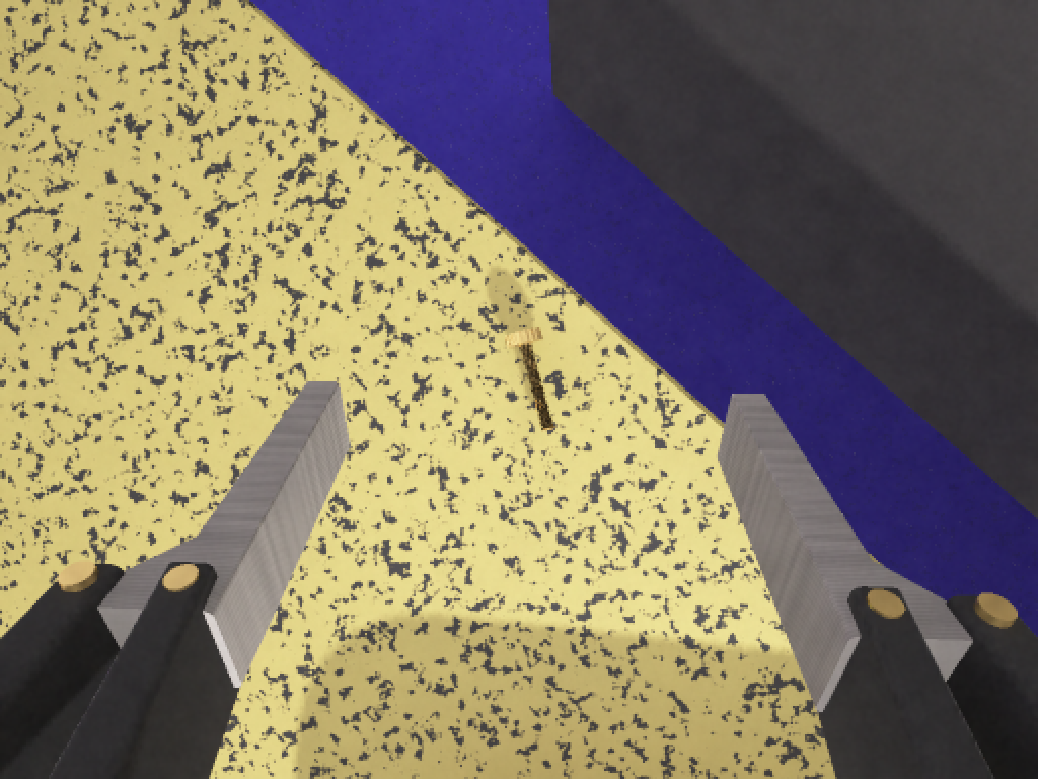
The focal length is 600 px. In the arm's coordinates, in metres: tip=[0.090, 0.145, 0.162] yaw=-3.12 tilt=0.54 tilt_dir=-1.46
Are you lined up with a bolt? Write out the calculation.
Bolt: pixel (532, 370)
Going straight down, the gripper lands at: (546, 403)
Offset right in the image ≈ -0.007 m
Offset up in the image ≈ 0.012 m
Image right, in the arm's axes = (cos(yaw), sin(yaw)) = (cos(-3.12), sin(-3.12)) = (-1.000, -0.022)
Image up, in the arm's axes = (-sin(yaw), cos(yaw)) = (0.022, -1.000)
Move = offset right * image right + offset up * image up = -0.007 * (-1.000, -0.022) + 0.012 * (0.022, -1.000) = (0.007, -0.012) m
Target = tip + move = (0.090, 0.145) + (0.007, -0.012) = (0.097, 0.133) m
Distance to move = sqrt(0.007^2 + (-0.012)^2) = 0.014 m
Lined up (within 0.02 m)? 0.014 < 0.02, so yes
